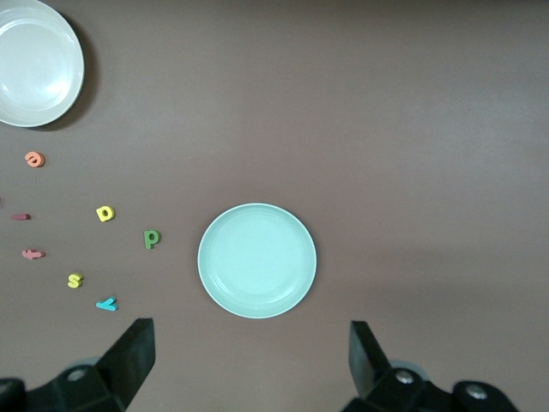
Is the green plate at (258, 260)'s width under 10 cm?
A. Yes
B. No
B

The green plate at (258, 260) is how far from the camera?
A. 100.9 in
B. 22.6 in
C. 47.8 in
B

